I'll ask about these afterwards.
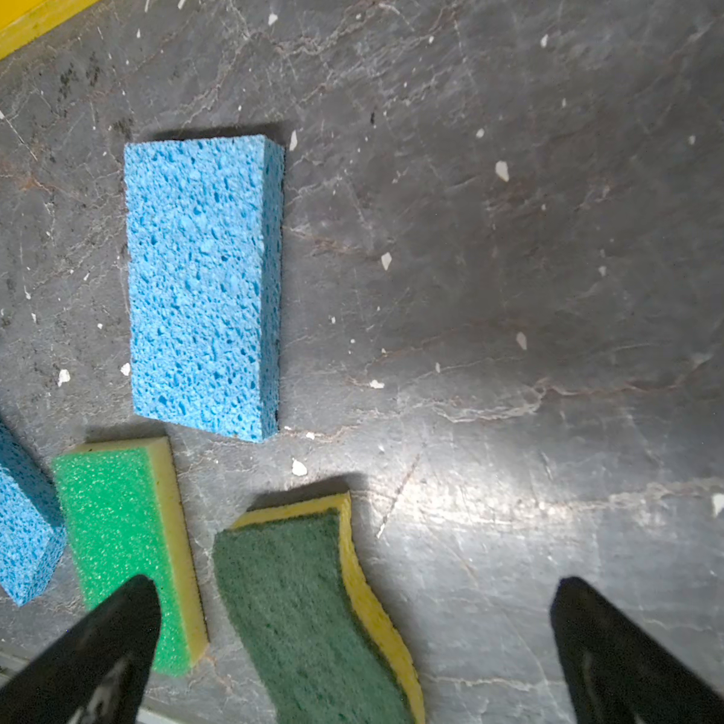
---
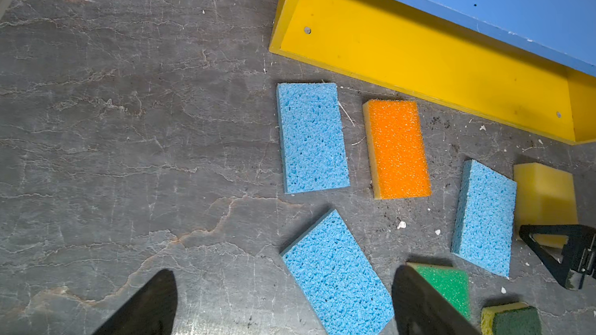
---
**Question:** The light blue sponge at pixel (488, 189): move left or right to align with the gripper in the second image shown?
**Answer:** Left.

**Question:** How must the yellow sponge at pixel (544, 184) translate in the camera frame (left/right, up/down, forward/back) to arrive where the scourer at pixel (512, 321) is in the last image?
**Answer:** 0.090 metres left, 0.139 metres down and 0.054 metres back.

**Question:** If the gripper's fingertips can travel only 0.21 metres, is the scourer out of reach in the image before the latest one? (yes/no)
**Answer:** No.

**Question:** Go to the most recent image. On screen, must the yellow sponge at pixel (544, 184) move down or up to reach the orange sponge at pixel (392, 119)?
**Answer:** Up.

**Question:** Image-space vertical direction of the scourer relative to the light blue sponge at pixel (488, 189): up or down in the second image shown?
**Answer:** Down.

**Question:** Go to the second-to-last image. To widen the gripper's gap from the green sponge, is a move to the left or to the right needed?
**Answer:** Right.

